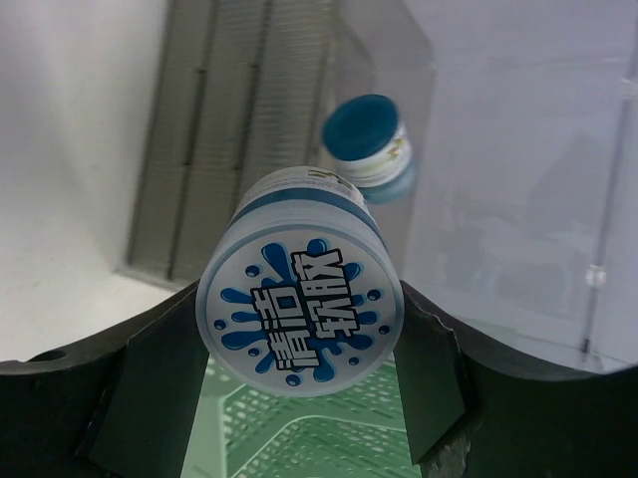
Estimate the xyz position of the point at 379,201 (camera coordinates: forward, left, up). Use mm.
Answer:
(340, -52, 38)

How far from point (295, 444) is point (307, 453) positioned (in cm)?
1.7

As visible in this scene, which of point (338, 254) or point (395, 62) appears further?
point (395, 62)

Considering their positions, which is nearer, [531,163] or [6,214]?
[6,214]

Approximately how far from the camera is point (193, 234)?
273 mm

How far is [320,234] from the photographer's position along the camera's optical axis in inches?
4.15

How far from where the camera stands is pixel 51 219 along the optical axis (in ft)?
0.855

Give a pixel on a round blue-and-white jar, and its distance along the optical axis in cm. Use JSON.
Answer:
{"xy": [301, 299], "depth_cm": 11.2}

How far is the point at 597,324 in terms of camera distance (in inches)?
11.50

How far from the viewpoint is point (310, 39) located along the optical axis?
0.763ft

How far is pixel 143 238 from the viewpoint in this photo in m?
0.302

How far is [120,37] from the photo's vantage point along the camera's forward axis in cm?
28.3

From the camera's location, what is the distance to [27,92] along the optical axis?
23.9 centimetres

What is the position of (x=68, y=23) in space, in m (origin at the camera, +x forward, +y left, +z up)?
(0.253, 0.164, 0.145)

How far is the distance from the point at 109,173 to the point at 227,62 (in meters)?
0.122

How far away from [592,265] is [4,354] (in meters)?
0.425

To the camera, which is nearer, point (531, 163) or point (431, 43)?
point (531, 163)
